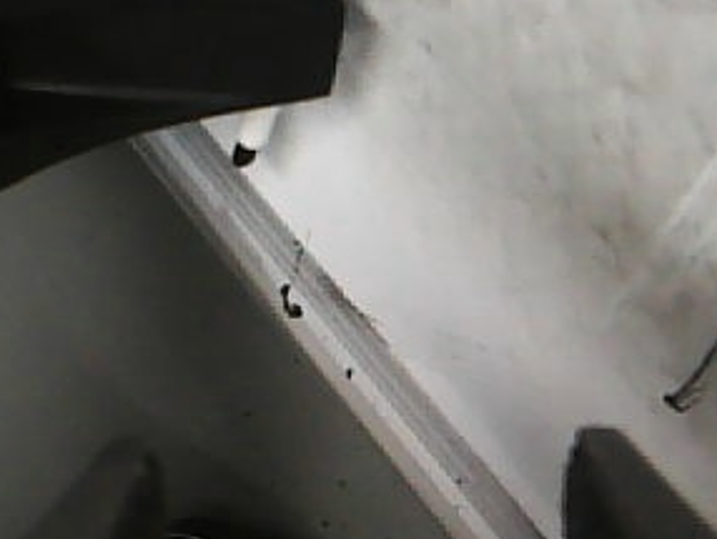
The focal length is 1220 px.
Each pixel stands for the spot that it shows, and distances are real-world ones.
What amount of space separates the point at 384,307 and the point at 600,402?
56 millimetres

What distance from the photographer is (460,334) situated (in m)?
0.26

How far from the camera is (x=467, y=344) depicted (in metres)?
0.26

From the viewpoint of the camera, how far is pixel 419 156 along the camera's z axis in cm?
25.2

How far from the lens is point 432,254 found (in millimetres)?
257

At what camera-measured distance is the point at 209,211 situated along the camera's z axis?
30.3 centimetres

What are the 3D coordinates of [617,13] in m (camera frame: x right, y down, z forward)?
(0.045, -0.044, 0.211)

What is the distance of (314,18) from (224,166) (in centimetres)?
8.1

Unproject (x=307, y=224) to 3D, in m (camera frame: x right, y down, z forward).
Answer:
(-0.012, -0.010, 0.283)

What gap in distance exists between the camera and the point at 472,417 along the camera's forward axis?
263 mm

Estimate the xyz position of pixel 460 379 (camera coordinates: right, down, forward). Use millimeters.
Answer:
(22, 23, 262)

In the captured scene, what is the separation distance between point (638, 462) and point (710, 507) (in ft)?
0.43

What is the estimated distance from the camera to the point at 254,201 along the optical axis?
0.968ft

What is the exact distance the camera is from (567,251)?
23.2cm

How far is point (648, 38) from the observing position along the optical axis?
0.682ft
